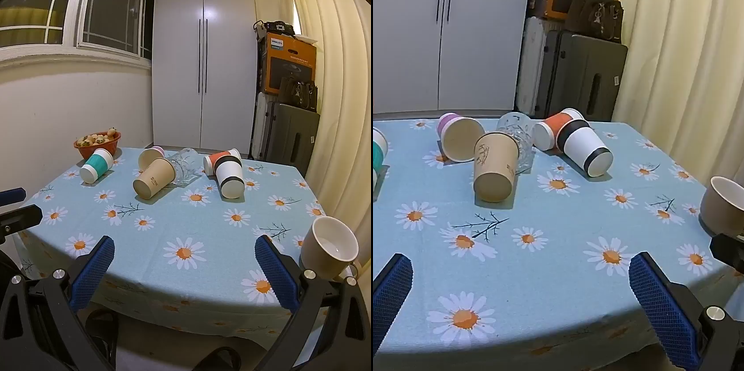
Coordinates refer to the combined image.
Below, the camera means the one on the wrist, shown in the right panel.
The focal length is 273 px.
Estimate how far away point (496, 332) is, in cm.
21.3
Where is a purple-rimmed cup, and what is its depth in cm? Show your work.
Pixel: (458, 137)
Endpoints: (450, 160), (465, 117)
Apparent size = √((465 - 450)² + (160 - 117)²) = 46 px
Physical size ≈ 7.4 cm
Depth = focal length · physical size / apparent size = 273 · 7.4 / 46 = 43.9 cm
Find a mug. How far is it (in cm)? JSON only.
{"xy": [728, 210], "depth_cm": 32.2}
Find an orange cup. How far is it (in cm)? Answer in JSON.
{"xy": [555, 129], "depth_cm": 49.2}
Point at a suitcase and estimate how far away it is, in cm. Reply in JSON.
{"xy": [583, 79], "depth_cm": 127.1}
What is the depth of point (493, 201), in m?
0.367
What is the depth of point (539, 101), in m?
1.527
